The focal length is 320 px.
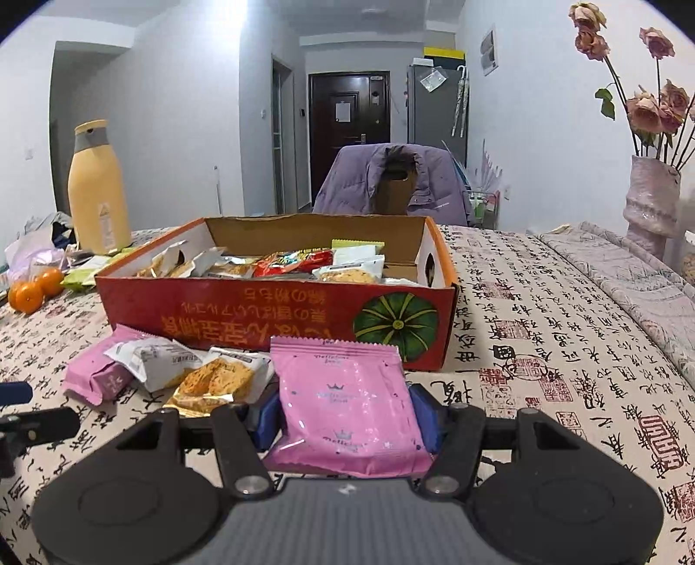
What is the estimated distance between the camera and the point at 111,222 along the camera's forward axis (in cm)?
53.2

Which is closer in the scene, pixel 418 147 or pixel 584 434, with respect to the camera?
pixel 584 434

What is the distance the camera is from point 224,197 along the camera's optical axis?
2607 millimetres

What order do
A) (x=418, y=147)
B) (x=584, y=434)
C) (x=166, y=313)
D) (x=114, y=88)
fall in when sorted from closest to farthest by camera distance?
(x=584, y=434)
(x=166, y=313)
(x=418, y=147)
(x=114, y=88)

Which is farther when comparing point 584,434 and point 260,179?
point 260,179

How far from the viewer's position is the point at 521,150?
135.2 cm

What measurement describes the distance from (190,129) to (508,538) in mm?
3183

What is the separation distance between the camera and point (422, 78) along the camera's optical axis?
2.30 m

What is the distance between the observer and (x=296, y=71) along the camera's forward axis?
337.0 cm

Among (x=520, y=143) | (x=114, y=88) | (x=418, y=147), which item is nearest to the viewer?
(x=418, y=147)

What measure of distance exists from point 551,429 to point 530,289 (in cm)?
35.0

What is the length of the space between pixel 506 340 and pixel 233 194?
2.82 metres

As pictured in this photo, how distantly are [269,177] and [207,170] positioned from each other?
806 mm

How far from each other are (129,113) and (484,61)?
3.24 m

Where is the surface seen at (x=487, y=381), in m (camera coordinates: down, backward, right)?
(0.050, -0.224, 0.104)

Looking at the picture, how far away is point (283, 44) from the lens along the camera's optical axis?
281.5 cm

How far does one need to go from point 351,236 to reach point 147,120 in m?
3.20

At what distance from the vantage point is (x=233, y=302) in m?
0.23

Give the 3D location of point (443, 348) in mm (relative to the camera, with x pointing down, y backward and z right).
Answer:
(24, -223, 67)

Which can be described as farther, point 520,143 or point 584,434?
point 520,143

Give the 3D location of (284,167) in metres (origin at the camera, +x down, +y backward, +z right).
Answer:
(-1.781, -3.593, -0.775)

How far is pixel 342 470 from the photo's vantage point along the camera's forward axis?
10.3 centimetres

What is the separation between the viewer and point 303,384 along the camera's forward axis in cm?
13.0
